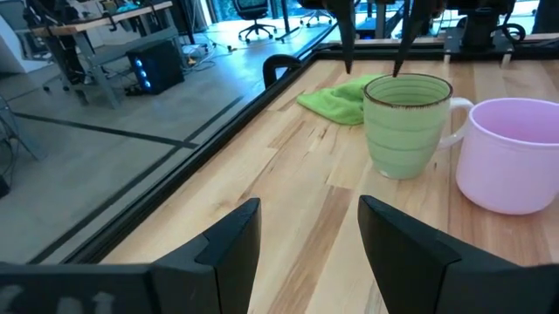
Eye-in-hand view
Operator: Fingers closer to the green mug at pixel x=410, y=123 or the green cloth at pixel x=336, y=101?
Robot: Between the green cloth at pixel x=336, y=101 and the green mug at pixel x=410, y=123, my fingertips are closest to the green mug.
Operator: What's the sideways correction so the jaws line up with the light purple mug at pixel x=507, y=170? Roughly is fine.
Robot: The lateral move that lines the hand up with the light purple mug at pixel x=507, y=170 is 7 inches right.
Operator: What's the depth of the light purple mug at pixel x=507, y=170 in this frame? Roughly is fine.
Robot: The depth of the light purple mug at pixel x=507, y=170 is 10 inches.
